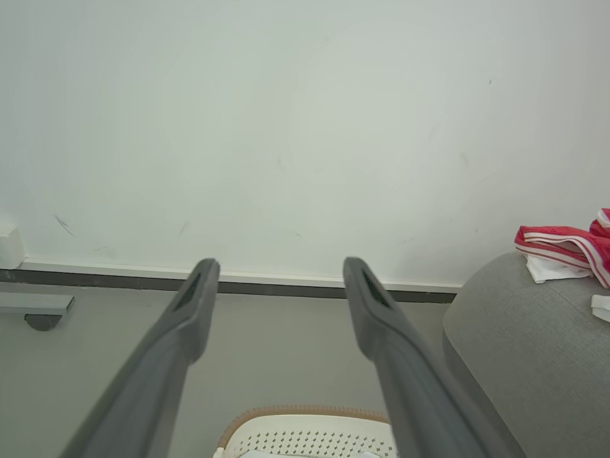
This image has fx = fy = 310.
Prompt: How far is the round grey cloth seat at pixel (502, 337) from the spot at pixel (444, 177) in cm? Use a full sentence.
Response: The vector from the round grey cloth seat at pixel (502, 337) to the spot at pixel (444, 177) has a length of 38 cm.

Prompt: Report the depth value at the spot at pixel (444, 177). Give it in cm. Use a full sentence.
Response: Measured from the camera, the spot at pixel (444, 177) is 78 cm away.

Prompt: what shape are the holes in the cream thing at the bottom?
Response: small and round

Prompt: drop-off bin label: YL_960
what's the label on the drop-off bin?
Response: YL_960

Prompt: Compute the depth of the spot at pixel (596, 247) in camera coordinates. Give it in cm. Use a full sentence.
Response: The z-distance from the camera to the spot at pixel (596, 247) is 51 cm.

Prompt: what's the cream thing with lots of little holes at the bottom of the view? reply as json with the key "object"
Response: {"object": "basket"}

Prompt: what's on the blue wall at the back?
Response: the wall at the back is actually white, and it only has a few scuff marks on it.

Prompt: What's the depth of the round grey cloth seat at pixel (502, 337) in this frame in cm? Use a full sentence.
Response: Measured from the camera, the round grey cloth seat at pixel (502, 337) is 57 cm away.

